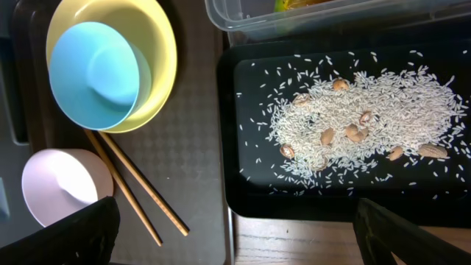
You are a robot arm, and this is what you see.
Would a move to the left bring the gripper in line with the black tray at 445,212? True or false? false
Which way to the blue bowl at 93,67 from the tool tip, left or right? left
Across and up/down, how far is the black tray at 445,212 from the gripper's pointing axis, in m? right: 0.224 m, down: 0.111 m
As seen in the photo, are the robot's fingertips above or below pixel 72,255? above
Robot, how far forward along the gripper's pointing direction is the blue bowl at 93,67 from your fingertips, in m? 0.251 m
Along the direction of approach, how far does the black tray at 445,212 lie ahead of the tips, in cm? 12.2 cm
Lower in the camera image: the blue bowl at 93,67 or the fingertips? the fingertips
